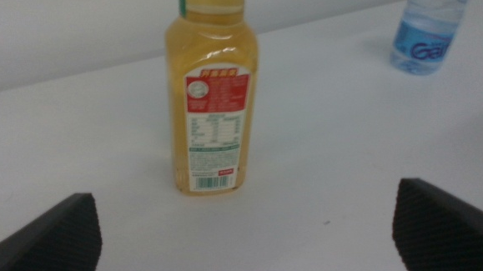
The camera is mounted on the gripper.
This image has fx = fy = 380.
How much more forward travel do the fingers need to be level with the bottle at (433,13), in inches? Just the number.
13.8
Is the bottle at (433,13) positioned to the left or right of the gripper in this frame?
right
